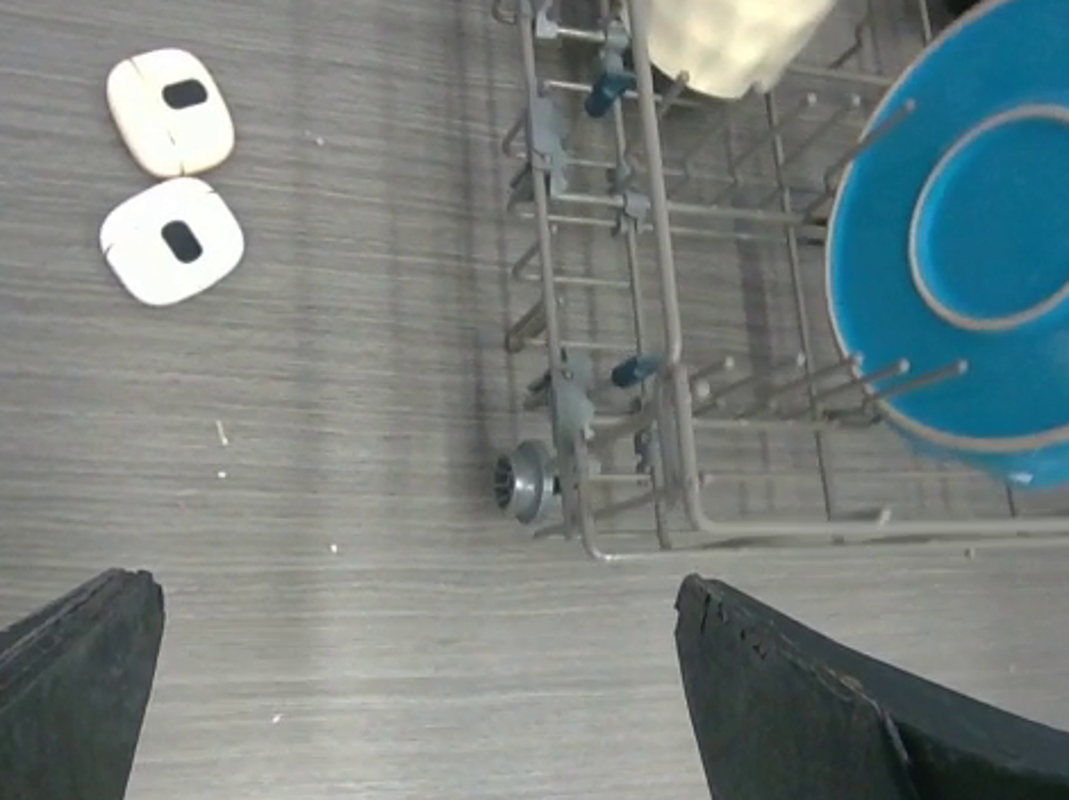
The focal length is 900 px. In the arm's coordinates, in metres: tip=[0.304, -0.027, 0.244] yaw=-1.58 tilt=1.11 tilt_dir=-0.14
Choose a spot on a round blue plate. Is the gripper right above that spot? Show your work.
Round blue plate: pixel (997, 223)
Going straight down, the gripper lands at: (273, 637)
Offset right in the picture: about 0.248 m
Offset up in the picture: about 0.149 m
Picture right, in the arm's axes = (cos(yaw), sin(yaw)) = (cos(-1.58), sin(-1.58)) = (-0.009, -1.000)
Picture up, in the arm's axes = (-sin(yaw), cos(yaw)) = (1.000, -0.009)
Move = offset right * picture right + offset up * picture up = 0.248 * (-0.009, -1.000) + 0.149 * (1.000, -0.009) = (0.147, -0.249) m
Goal = tip + move = (0.304, -0.027) + (0.147, -0.249) = (0.451, -0.276) m
Distance to move = sqrt(0.147^2 + (-0.249)^2) = 0.289 m
Lined up (within 0.02 m)? 0.289 >= 0.02, so no
